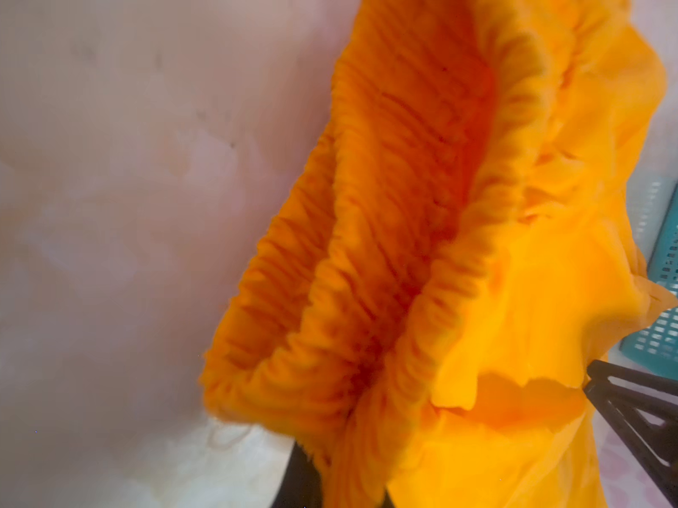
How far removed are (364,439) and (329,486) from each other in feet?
0.040

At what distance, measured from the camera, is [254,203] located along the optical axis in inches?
3.30

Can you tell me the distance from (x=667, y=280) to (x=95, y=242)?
26.51 inches

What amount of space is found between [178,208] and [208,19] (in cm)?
4.4

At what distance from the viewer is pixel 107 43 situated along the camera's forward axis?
2.34 inches

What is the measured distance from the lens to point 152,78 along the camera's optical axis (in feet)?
0.213

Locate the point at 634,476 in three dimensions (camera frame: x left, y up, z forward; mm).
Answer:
(-580, -408, 573)

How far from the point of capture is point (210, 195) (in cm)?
7.7

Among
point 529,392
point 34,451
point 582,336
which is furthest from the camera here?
point 582,336

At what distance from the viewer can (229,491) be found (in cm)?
9.9

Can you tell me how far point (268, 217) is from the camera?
87 mm

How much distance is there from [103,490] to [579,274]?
253mm

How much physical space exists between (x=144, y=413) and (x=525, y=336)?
19.6 cm

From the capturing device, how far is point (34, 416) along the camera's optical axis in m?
0.064

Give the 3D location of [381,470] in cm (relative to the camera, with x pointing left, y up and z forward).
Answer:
(-1.0, -4.6, 6.4)

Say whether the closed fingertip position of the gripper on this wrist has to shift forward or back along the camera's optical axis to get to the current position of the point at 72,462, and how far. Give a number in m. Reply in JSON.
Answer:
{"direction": "back", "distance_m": 0.024}

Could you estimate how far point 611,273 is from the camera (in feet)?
0.644

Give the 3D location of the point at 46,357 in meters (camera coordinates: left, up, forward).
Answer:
(0.067, -0.022, 0.064)

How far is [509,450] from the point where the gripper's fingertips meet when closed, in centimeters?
12.5

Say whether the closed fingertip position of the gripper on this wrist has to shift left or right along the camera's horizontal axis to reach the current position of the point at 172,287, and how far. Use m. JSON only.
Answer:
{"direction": "left", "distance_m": 0.042}

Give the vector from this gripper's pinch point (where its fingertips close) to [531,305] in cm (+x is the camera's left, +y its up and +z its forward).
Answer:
(-11.8, 2.2, 7.9)

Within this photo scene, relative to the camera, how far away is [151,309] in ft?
0.244

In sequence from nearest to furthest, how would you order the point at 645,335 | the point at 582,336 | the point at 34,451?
the point at 34,451, the point at 582,336, the point at 645,335

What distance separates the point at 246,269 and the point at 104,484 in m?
0.067

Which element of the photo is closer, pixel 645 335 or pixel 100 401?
pixel 100 401

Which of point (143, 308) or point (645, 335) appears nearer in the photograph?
point (143, 308)
